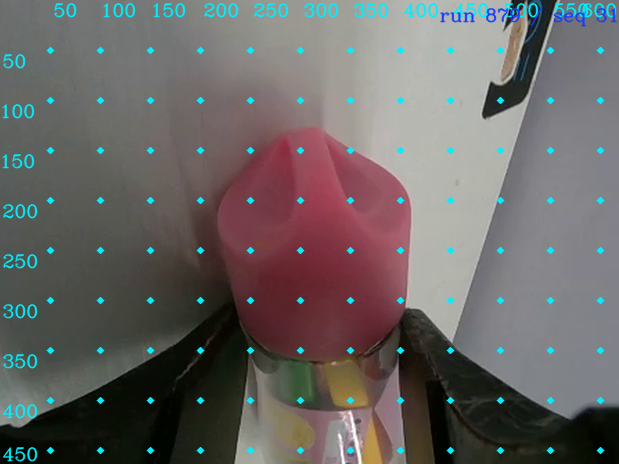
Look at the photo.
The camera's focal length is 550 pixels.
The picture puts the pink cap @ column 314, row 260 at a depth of 0.107 m.
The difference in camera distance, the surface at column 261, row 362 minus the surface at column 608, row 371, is -0.124 m.
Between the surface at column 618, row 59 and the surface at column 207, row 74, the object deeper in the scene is the surface at column 618, row 59.
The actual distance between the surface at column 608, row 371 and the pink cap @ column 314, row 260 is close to 0.214 m.
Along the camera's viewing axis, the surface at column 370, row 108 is 0.150 m out.
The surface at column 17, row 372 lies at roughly 0.111 m from the camera.
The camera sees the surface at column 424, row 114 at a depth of 0.170 m.
